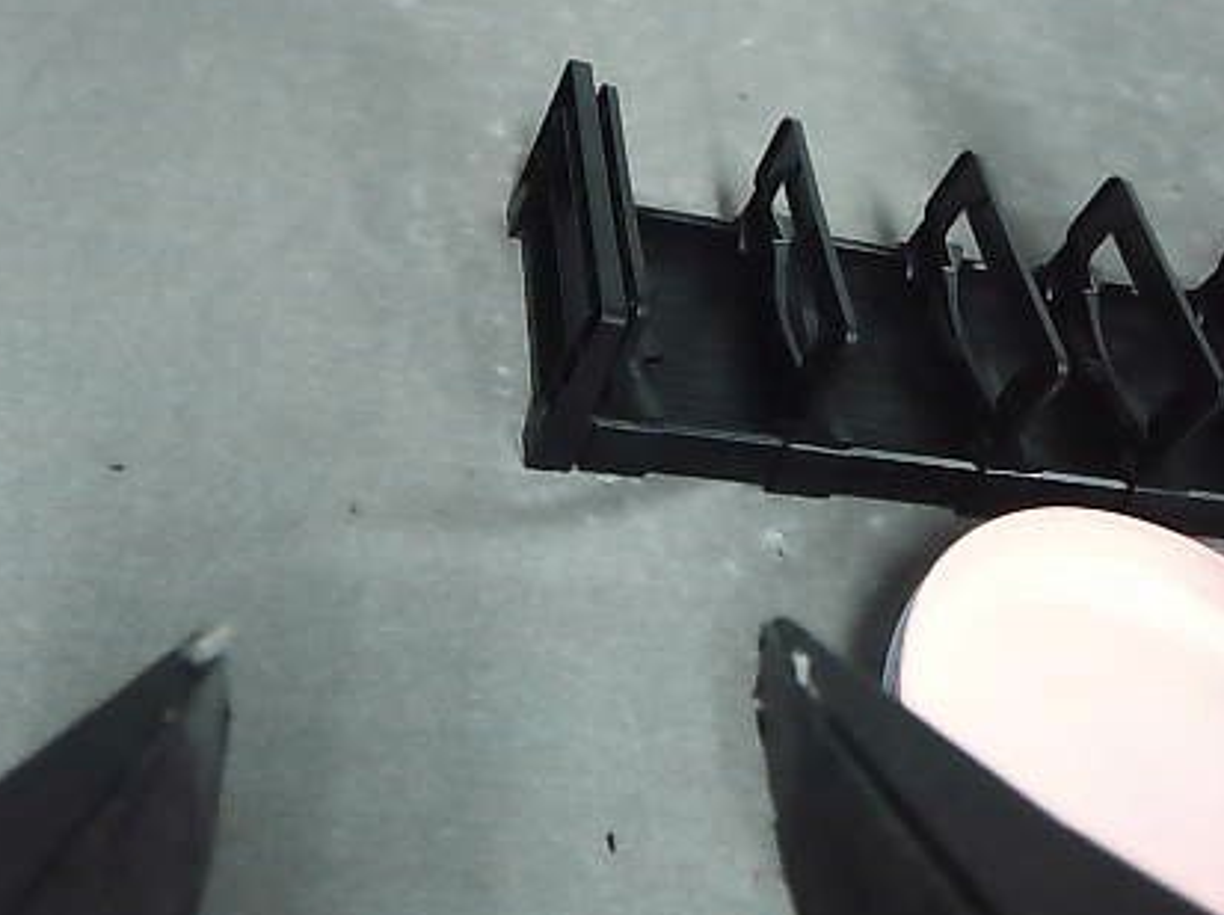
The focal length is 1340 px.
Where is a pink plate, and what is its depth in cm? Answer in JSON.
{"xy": [1115, 667], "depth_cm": 45.2}
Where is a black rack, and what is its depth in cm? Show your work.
Location: (766, 350)
Opposite edges: (952, 504), (988, 181)
Size in pixels = √((988 - 952)² + (504 - 181)²) = 325 px
Physical size ≈ 12.5 cm
Distance from the camera = focal length × physical size / size in pixels = 1340 × 12.5 / 325 = 51.5 cm
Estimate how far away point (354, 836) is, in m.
0.355
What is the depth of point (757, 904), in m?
0.373
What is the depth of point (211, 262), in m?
0.463
